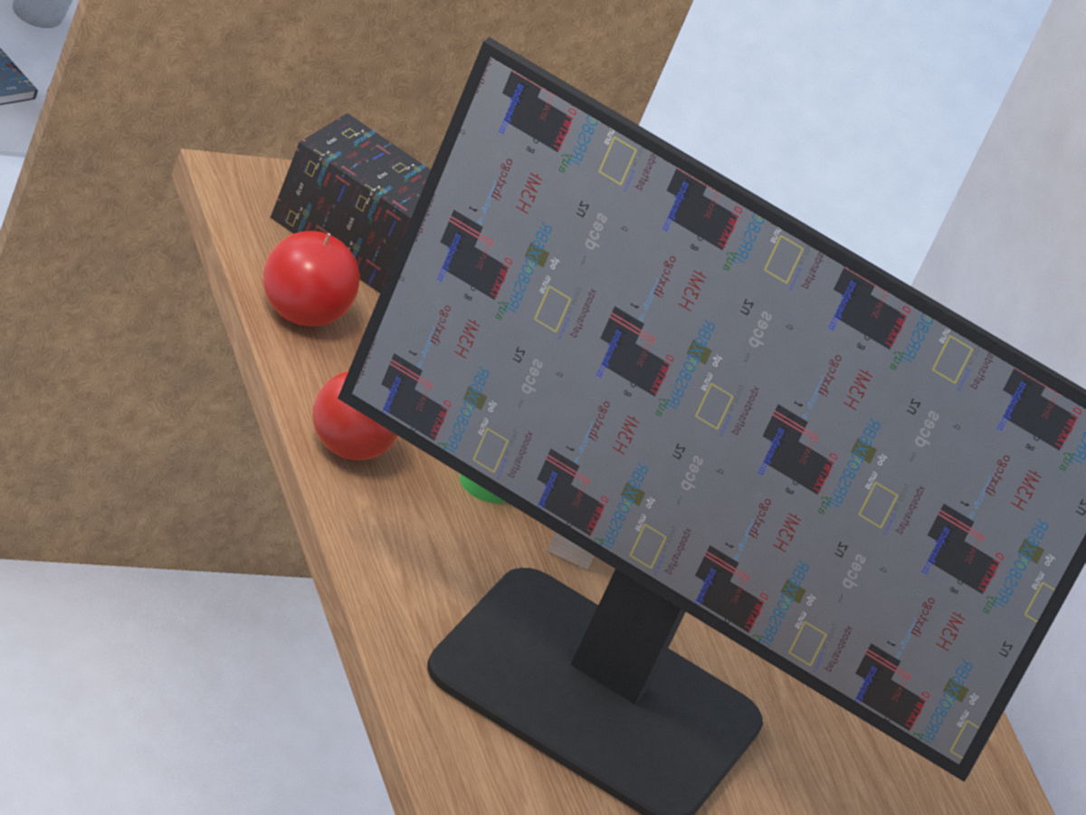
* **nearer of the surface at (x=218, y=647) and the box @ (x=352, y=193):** box @ (x=352, y=193)
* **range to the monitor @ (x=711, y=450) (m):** 3.1
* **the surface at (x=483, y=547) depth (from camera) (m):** 3.4
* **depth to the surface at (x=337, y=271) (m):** 3.5
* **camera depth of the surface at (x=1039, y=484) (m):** 3.0
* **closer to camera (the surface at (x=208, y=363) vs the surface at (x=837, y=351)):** surface at (x=837, y=351)
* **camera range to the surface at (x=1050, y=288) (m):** 3.8
